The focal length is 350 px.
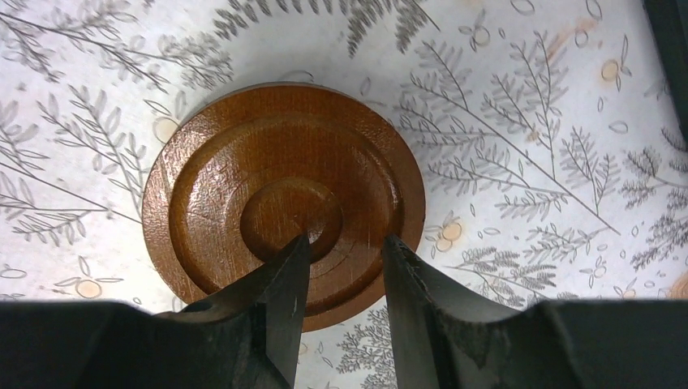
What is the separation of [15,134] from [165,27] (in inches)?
2.45

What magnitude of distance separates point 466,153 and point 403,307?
86mm

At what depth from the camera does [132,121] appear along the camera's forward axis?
12.2cm

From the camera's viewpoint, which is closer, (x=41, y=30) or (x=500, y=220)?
(x=41, y=30)

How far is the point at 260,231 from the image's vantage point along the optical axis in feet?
0.463

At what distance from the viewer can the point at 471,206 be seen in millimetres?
166

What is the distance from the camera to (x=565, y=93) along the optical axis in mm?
151

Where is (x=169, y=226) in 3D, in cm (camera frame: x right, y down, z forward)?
(-6.9, 1.1, 13.5)

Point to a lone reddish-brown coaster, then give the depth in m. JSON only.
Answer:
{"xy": [243, 162], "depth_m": 0.131}

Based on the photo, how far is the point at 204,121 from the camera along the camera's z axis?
0.123 m

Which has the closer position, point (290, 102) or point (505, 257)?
point (290, 102)

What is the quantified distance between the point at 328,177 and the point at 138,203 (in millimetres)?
74

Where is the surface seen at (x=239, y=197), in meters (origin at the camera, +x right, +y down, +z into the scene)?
(-0.041, 0.000, 0.135)

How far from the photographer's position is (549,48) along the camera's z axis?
0.141m

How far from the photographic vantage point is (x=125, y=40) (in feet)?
0.365

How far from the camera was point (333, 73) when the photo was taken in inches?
5.06

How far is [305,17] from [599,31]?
121 mm
